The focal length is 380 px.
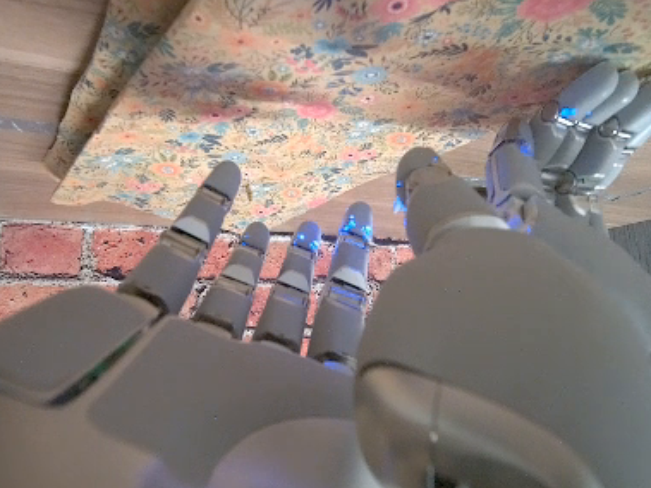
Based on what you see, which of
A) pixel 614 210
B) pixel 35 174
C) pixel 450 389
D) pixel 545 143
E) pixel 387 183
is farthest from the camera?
pixel 614 210

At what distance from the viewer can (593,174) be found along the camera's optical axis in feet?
0.686

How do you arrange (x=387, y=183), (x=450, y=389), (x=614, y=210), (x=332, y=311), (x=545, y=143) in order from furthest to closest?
(x=614, y=210)
(x=387, y=183)
(x=545, y=143)
(x=332, y=311)
(x=450, y=389)

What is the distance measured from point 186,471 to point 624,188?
591 mm

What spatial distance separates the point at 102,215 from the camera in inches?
18.09

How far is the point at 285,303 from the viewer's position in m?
0.134

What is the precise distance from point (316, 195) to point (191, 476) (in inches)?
10.62

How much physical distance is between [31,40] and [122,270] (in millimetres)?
358

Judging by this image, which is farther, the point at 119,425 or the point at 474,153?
the point at 474,153

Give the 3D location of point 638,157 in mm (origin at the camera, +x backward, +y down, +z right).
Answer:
(-389, -77, 303)

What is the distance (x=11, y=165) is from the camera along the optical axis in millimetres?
308

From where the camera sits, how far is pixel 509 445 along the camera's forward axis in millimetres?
46

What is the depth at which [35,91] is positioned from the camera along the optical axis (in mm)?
218

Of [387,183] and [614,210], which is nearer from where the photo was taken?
[387,183]

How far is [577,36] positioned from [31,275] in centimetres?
55.4

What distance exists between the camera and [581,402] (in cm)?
4.8

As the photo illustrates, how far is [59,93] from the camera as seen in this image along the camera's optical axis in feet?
0.729

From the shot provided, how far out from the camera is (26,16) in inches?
6.61

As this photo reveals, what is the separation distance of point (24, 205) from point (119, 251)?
11.7cm

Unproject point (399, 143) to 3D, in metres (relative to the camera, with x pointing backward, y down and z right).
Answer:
(-0.257, -0.061, 0.048)

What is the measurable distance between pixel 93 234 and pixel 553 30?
51.6 cm

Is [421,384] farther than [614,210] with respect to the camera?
No

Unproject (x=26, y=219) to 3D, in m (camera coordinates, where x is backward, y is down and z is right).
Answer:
(-0.451, -0.028, -0.367)
